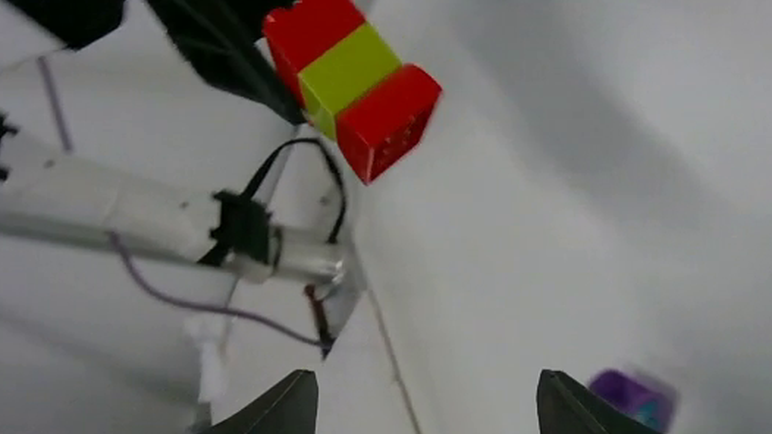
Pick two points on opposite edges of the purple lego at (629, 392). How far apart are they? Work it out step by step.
Actual span ≈ 4.5 cm
Opposite edges: (596, 376), (673, 414)
Apparent span = √((673 − 596)² + (414 − 376)²) = 86 px
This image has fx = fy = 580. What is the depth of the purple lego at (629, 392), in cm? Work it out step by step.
Distance from the camera = focal length × actual span ÷ apparent span = 580 × 4.5 ÷ 86 = 30.3 cm
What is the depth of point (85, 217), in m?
0.54
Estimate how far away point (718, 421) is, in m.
0.29
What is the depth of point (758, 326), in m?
0.28
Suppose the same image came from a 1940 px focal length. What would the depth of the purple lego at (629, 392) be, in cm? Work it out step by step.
Distance from the camera = focal length × actual span ÷ apparent span = 1940 × 4.5 ÷ 86 = 101.5 cm
